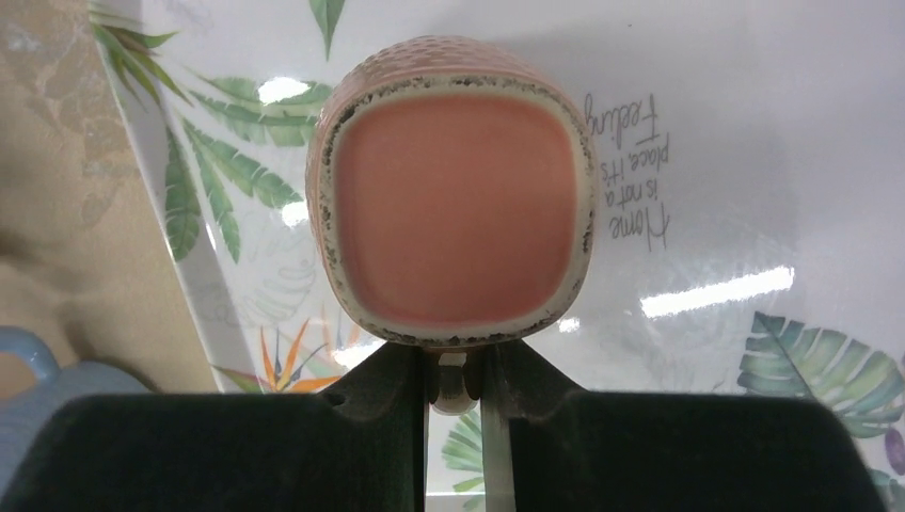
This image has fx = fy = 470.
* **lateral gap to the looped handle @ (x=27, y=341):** Left by 9.5 inches
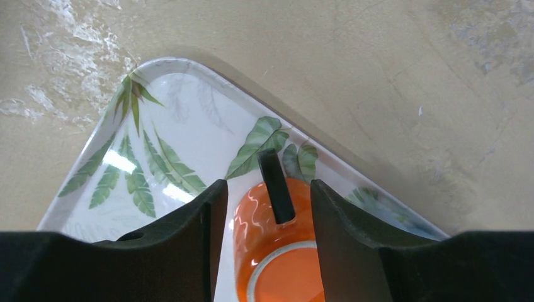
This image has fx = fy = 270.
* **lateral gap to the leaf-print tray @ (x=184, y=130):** Left by 2.7 inches
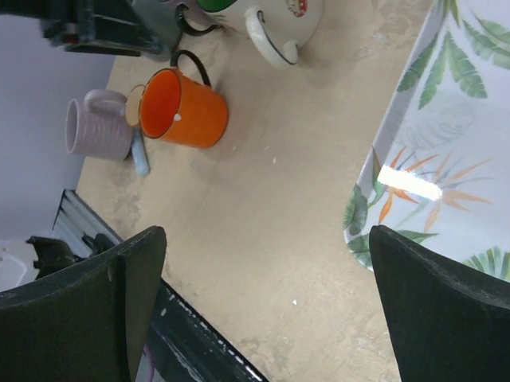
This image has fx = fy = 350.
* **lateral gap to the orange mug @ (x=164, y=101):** Left by 5.7 inches
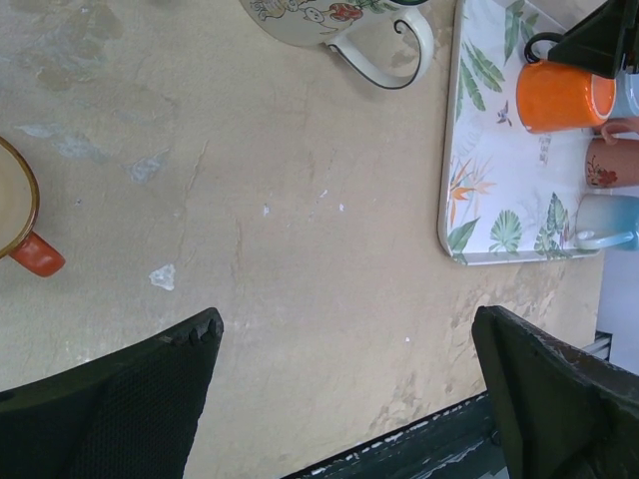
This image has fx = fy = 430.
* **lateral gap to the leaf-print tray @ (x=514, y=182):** Right by 7.1 inches
